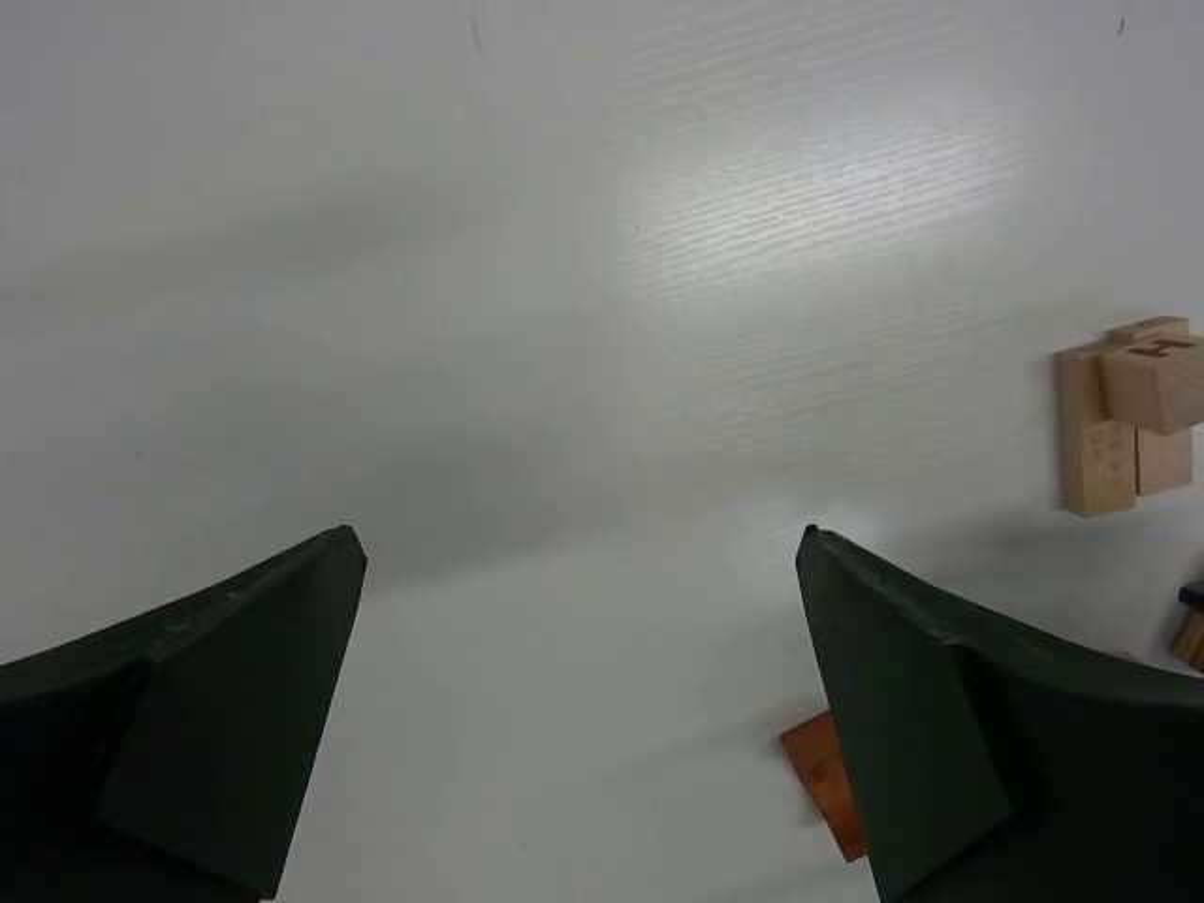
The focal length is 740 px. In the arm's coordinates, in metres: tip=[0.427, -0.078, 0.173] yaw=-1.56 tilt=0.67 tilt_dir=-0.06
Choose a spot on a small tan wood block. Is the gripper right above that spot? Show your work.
Small tan wood block: pixel (1097, 443)
Spot straight below the gripper: (567, 416)
Error right in the image: about 0.228 m
Error up in the image: about -0.012 m
Image right, in the arm's axes = (cos(yaw), sin(yaw)) = (cos(-1.56), sin(-1.56)) = (0.011, -1.000)
Image up, in the arm's axes = (-sin(yaw), cos(yaw)) = (1.000, 0.011)
Move = error right * image right + error up * image up = 0.228 * (0.011, -1.000) + (-0.012) * (1.000, 0.011) = (-0.009, -0.228) m
Target = tip + move = (0.427, -0.078) + (-0.009, -0.228) = (0.418, -0.306) m
Length of the move = sqrt((-0.009)^2 + (-0.228)^2) = 0.228 m
Lined up (within 0.02 m)? 0.228 >= 0.02, so no
